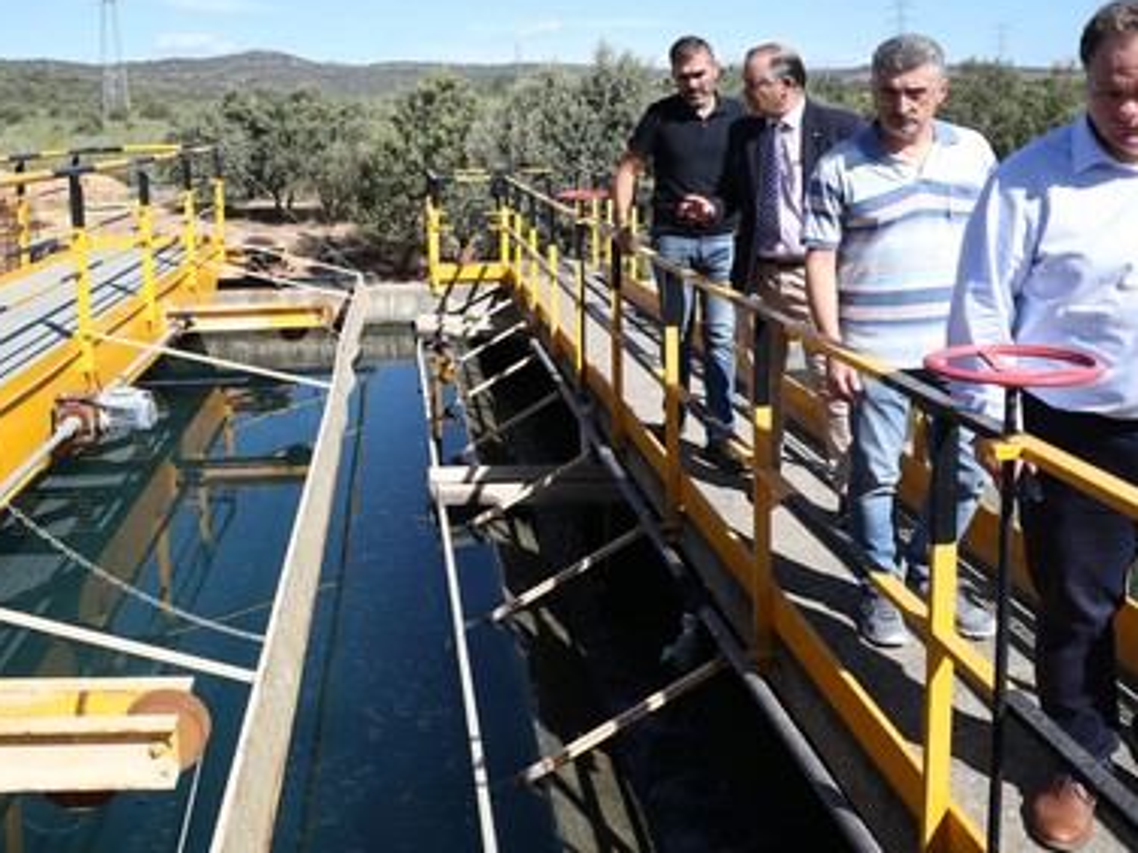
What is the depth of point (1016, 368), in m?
2.295
